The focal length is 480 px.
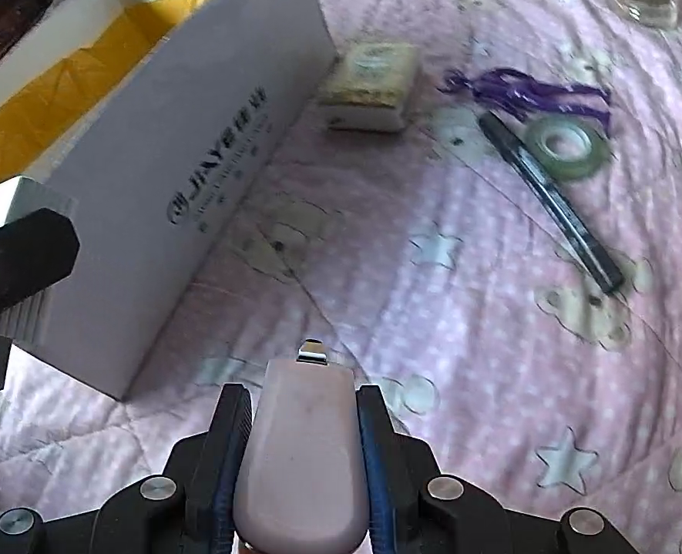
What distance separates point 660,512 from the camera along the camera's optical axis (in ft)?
0.497

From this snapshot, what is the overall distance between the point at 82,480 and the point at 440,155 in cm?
28.3

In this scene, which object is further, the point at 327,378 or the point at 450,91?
the point at 450,91

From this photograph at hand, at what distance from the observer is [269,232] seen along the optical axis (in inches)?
10.94

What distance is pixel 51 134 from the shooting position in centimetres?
35.6

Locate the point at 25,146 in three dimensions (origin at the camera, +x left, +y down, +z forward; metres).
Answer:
(0.273, -0.116, 0.336)

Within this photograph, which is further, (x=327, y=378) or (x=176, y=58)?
(x=176, y=58)

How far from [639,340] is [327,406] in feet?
0.546

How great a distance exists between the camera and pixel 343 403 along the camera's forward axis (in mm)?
113

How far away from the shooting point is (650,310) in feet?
0.647

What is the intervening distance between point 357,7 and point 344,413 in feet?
1.310

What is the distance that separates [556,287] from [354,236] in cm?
11.2

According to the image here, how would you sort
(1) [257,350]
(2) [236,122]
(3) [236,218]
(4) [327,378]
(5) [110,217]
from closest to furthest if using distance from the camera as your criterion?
1. (4) [327,378]
2. (5) [110,217]
3. (1) [257,350]
4. (2) [236,122]
5. (3) [236,218]

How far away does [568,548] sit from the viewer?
6.5 centimetres

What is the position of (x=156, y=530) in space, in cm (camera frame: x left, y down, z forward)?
(3.1, 4.4, 6.9)

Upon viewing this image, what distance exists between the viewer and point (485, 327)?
21.7cm

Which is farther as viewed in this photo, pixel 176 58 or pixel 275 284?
pixel 275 284

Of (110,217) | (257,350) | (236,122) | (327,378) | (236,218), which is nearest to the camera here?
(327,378)

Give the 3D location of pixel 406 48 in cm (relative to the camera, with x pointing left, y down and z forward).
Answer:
(-4.8, -15.9, 30.2)

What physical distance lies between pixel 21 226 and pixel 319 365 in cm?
8.4

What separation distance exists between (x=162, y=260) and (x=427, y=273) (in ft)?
0.461

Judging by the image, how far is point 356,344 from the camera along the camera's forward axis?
0.752ft

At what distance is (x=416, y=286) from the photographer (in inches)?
9.34
